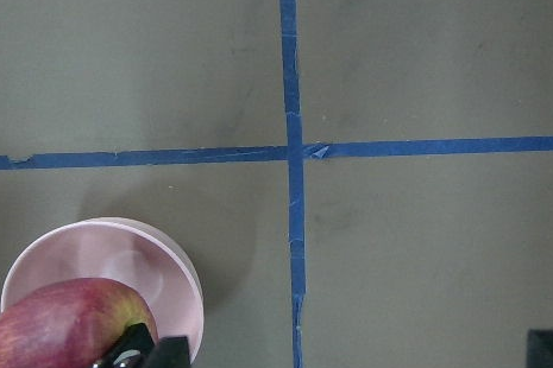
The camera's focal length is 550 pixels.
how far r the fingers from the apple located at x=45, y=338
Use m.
0.177
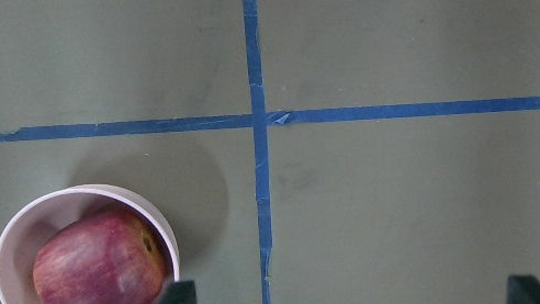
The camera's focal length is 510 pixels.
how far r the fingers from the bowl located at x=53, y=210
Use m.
0.274
